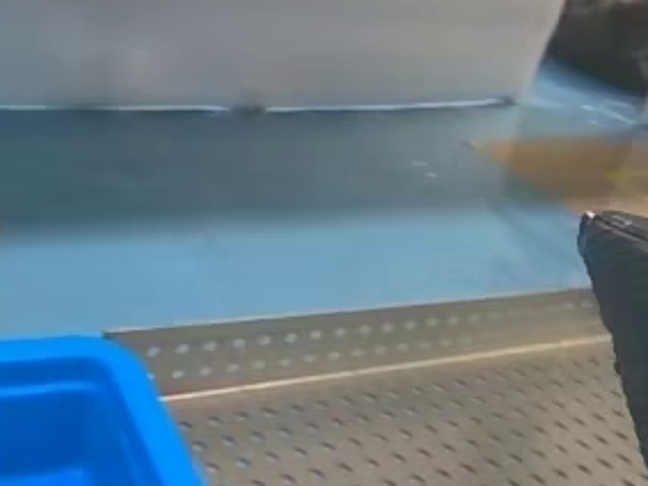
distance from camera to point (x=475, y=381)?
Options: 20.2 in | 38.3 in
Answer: 20.2 in
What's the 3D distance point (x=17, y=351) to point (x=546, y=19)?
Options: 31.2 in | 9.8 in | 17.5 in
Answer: 31.2 in
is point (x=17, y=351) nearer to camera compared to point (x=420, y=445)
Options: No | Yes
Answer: Yes
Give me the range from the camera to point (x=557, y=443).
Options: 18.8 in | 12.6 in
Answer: 18.8 in
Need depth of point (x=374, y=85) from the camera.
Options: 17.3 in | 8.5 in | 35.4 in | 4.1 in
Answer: 35.4 in
